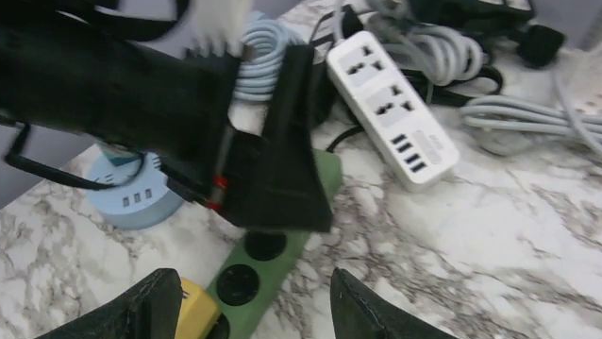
Which horizontal direction in the frame should the gripper slide to get away from the yellow USB plug at (199, 313)?
right
Along the gripper's pointing axis, does a displacement of 20 cm leave the fingertips short of the plane level with the yellow USB plug at (199, 313)? (Y/N)
N
